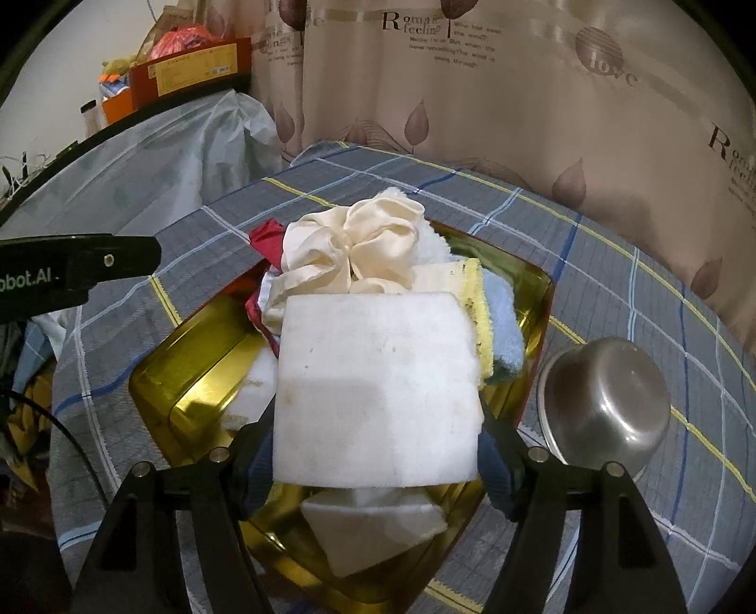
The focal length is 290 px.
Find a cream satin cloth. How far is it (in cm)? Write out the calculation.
Pixel: (358, 248)
Edges: (272, 281), (418, 231)
Apparent span = sqrt((418 - 272)^2 + (281 - 231)^2) = 154 px
Real span ≈ 6.9 cm
Distance from the camera = focal length * real span / apparent span = 290 * 6.9 / 154 = 13.0 cm
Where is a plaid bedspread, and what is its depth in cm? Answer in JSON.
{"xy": [534, 225], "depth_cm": 32.3}
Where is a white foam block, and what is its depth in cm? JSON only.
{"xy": [376, 399], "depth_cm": 9.3}
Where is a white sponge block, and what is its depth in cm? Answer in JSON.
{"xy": [366, 527], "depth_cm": 9.7}
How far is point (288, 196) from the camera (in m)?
0.351
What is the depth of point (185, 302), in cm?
21.9
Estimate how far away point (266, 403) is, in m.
0.132
